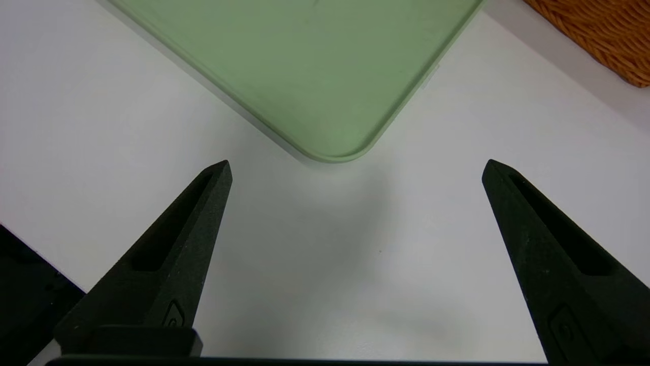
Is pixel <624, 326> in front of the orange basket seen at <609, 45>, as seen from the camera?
Yep.
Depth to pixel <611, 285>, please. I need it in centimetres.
Depth: 7.0 cm.
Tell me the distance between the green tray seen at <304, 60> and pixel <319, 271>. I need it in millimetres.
Somewhere around 153 mm.
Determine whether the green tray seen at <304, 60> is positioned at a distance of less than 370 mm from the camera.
Yep.
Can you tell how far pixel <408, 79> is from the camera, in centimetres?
Roughly 25.9 cm from the viewpoint.
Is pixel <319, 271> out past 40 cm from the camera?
Nope.
